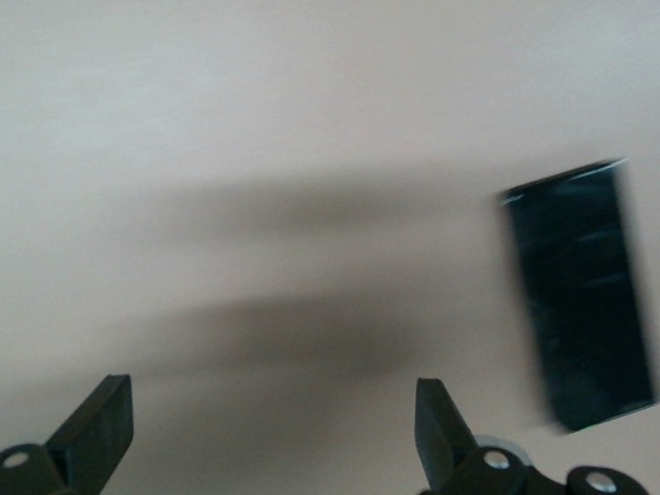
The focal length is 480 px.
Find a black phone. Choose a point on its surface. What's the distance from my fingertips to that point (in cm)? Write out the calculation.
Where the fingertips would meet: pixel (275, 387), depth ≈ 16.4 cm
Black phone: pixel (582, 300), depth ≈ 27.7 cm
Forward = object depth - fingertip depth = 27.7 - 16.4 = 11.3 cm
Right of the fingertips ≈ 17.1 cm
Down from the fingertips ≈ -0.7 cm
Total distance = √(forward² + right² + down²) = √(11.3² + 17.1² + (-0.7)²) = 20.5 cm
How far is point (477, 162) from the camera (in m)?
0.275
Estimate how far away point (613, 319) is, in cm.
28.1
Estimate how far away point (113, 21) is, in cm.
24.0
